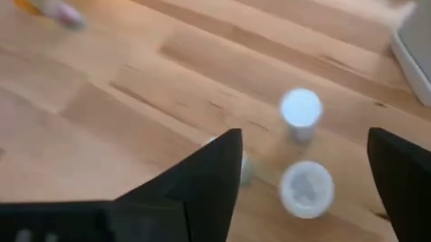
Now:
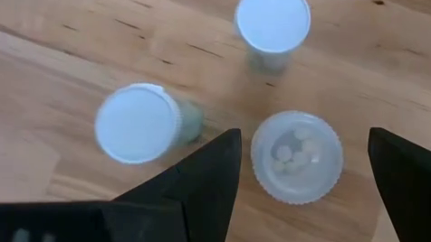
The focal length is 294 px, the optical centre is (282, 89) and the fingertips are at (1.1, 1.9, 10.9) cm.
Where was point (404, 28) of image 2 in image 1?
[397, 123]
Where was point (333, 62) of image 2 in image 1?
[345, 142]
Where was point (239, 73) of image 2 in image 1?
[280, 143]
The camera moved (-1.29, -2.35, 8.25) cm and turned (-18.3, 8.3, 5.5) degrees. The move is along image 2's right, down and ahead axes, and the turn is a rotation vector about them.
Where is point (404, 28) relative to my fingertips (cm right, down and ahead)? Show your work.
Same point in image 1: (397, 123)
Lens distortion: small
Without the rotation = (397, 123) rotated by (18.3, -8.3, -5.5) degrees = (350, 20)
Disparity in x = 350 − 404 = -54 px
Pixels from centre = 350 − 282 = 68 px
Depth = (focal length × move right − pixels from centre × move ahead) ÷ disparity = (294 × (-1.29) − 68 × 8.25) ÷ (-54) = (-379.26 − 561) ÷ (-54) = -940.26 ÷ (-54) = 17.4 cm
Right of the camera = (x − centre x) × depth ÷ focal length = (404 − 282) × 17.4 ÷ 294 = 7.2 cm
Down from the camera = (y − centre y) × depth ÷ focal length = (28 − 89) × 17.4 ÷ 294 = -3.6 cm
Offset = (right, down, depth) − fingertips = (7.2, -3.6, 17.4) − (1.1, 1.9, 10.9) = (6.1, -5.5, 6.5) cm
Between the fingers? no
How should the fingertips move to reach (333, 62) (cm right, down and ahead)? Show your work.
Same point in image 1: (345, 142)
Lens distortion: small
Without the rotation = (345, 142) rotated by (18.3, -8.3, -5.5) degrees = (301, 43)
Disparity in x = 301 − 333 = -32 px
Pixels from centre = 301 − 282 = 19 px
Depth = (focal length × move right − pixels from centre × move ahead) ÷ disparity = (294 × (-1.29) − 19 × 8.25) ÷ (-32) = (-379.26 − 156.75) ÷ (-32) = -536.01 ÷ (-32) = 16.8 cm
Right of the camera = (x − centre x) × depth ÷ focal length = (333 − 282) × 16.8 ÷ 294 = 2.9 cm
Down from the camera = (y − centre y) × depth ÷ focal length = (62 − 89) × 16.8 ÷ 294 = -1.5 cm
Offset = (right, down, depth) − fingertips = (2.9, -1.5, 16.8) − (1.1, 1.9, 10.9) = (1.8, -3.4, 5.9) cm
Between the fingers? no
